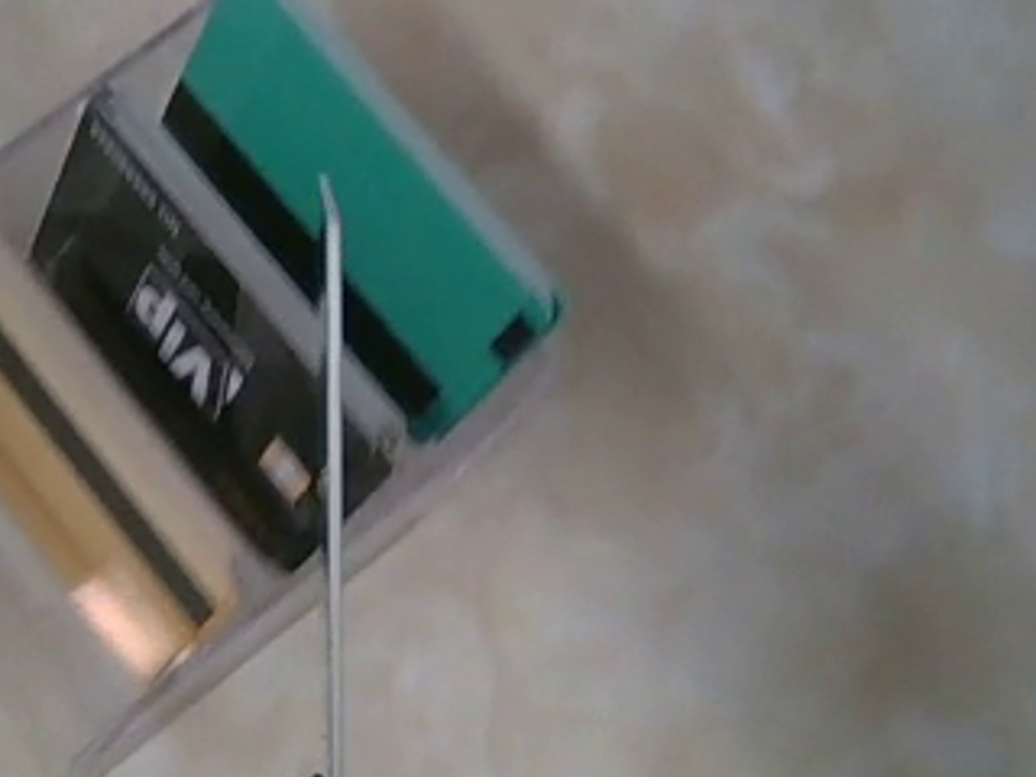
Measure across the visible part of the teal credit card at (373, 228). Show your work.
Actual size ~ 8.9 cm
Edge pixels: (204, 29), (500, 377)
Size in pixels = sqrt((500 - 204)**2 + (377 - 29)**2) = 457 px
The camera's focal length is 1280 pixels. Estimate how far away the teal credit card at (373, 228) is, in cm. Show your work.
Depth = focal length * actual size / size in pixels = 1280 * 8.9 / 457 = 24.9 cm
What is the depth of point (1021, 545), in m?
0.308
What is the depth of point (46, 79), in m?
0.314
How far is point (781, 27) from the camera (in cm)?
34.8
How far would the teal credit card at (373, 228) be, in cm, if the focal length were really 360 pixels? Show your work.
Depth = focal length * actual size / size in pixels = 360 * 8.9 / 457 = 7.0 cm
